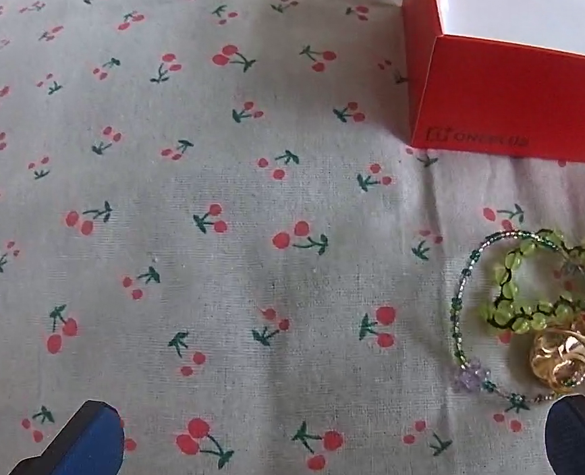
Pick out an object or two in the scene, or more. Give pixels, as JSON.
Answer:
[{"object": "green bead bracelet", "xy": [519, 316]}]

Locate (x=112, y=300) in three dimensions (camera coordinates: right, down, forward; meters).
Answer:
(-0.064, 0.022, 0.166)

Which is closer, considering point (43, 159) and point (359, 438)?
point (359, 438)

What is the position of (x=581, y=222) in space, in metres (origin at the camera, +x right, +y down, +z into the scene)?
(0.114, -0.007, 0.172)

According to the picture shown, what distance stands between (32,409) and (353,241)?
0.129m

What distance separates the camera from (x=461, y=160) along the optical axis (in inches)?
7.31

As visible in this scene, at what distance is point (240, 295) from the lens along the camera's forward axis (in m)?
0.166

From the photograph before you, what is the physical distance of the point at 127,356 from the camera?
15.7 cm

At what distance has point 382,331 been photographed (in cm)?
15.7

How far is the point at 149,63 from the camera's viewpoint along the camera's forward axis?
0.208m

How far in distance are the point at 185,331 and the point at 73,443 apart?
0.242ft

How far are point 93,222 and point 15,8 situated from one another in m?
0.180

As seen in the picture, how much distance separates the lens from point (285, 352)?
0.513 ft

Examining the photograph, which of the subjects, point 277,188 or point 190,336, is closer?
point 190,336

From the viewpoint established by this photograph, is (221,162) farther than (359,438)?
Yes

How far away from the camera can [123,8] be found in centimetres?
23.1

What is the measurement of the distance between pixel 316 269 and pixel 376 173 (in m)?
0.044

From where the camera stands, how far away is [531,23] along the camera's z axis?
0.169m
